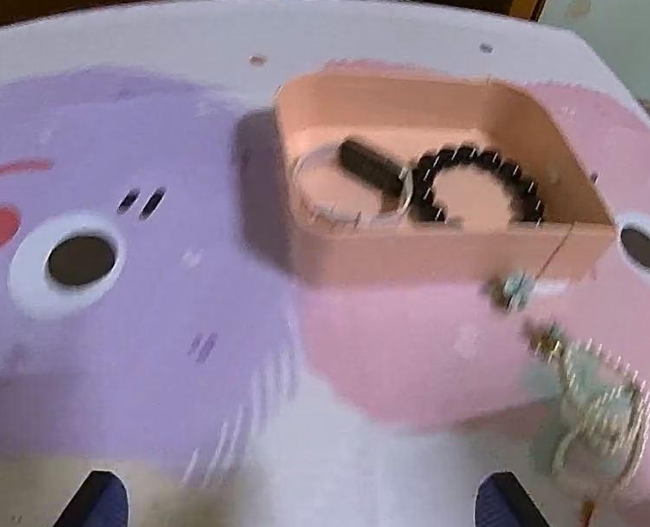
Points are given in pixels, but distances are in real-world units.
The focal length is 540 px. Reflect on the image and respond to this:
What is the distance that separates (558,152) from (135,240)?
259mm

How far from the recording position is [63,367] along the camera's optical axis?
22.8 cm

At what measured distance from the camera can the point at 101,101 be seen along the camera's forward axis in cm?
34.8

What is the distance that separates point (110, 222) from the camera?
11.18 inches

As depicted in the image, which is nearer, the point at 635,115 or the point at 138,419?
the point at 138,419

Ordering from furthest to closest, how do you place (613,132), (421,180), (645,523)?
1. (613,132)
2. (421,180)
3. (645,523)

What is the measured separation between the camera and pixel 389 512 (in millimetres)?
207

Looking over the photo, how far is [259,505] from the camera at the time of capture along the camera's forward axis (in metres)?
0.203

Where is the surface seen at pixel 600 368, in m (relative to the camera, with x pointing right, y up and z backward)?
(0.154, -0.054, -0.266)

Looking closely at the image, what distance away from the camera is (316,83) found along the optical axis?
31.5cm

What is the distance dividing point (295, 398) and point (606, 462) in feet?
0.534

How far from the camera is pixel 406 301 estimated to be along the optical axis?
0.275 metres

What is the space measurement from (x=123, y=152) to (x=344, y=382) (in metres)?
0.200

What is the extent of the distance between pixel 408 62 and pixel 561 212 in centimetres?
18.7

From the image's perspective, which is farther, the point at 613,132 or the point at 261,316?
the point at 613,132

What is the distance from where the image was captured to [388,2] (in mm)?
482

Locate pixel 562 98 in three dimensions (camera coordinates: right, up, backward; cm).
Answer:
(21.2, 15.3, -43.2)

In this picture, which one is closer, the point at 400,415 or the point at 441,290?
the point at 400,415

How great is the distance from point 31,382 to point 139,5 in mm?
367

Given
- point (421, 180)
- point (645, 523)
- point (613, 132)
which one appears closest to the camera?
point (645, 523)

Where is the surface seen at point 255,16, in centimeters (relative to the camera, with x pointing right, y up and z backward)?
(-5.7, 22.1, -43.5)

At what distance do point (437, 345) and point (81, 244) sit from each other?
19.7 cm

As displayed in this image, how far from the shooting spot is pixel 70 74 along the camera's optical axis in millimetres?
366
